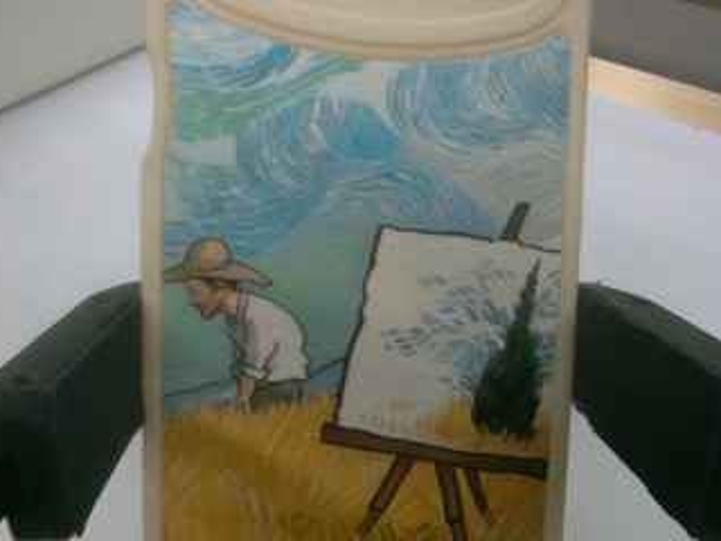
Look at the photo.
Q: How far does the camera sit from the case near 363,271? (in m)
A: About 0.076 m from the camera.
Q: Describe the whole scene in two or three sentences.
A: A cream-edged object that looks like a phone case sits between two dark gripper fingers, above a white surface. Its printed artwork shows a person in a wide-brimmed hat bending over in a golden field, beside an easel holding a painting of a dark green tree. Swirling blue and green brushstrokes fill the sky above.
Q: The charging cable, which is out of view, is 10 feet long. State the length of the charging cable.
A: 10 feet
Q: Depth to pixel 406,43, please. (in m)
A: Estimated at 0.076 m.
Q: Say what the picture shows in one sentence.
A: Two dark gripper fingers are on either side of a cream-bordered, case-like object decorated with a painterly scene of a person in a hat and an easel in a yellow field.
